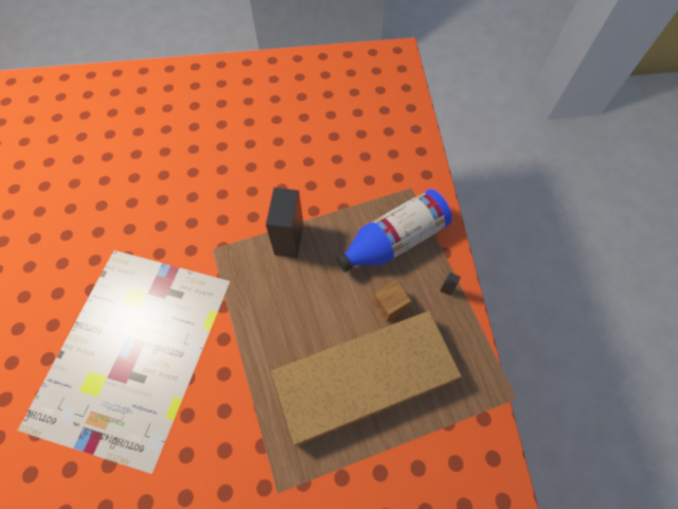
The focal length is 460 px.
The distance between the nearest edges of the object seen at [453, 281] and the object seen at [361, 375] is 53 mm.
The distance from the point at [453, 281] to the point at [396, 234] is 113 mm.
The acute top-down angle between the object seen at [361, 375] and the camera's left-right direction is 21°.
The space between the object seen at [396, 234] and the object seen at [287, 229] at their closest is 66 mm.
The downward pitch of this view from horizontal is 65°.
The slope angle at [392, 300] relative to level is 0°.
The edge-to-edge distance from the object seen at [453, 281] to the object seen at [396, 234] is 73 mm.
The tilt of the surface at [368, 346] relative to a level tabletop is 0°.
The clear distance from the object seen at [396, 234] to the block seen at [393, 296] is 36 mm.
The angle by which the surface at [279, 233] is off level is 90°.
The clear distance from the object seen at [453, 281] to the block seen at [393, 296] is 62 mm.
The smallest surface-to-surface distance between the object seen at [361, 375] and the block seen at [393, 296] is 16 mm.
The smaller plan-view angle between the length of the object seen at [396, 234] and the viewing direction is 57°.
